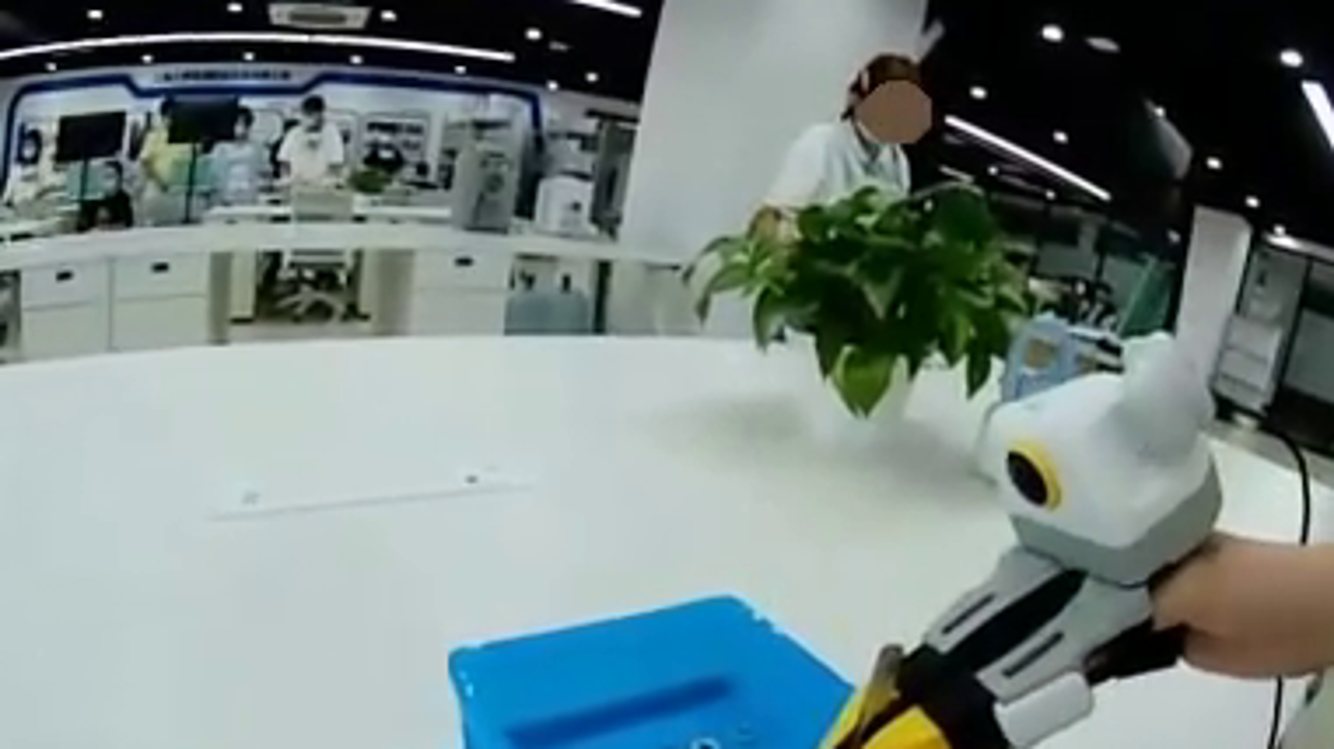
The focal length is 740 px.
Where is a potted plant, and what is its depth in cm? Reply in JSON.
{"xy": [894, 281], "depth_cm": 72.7}
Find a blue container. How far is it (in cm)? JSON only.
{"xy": [638, 743], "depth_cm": 34.4}
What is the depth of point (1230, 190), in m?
4.450
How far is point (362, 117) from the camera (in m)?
4.751
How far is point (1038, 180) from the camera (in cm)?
478.5
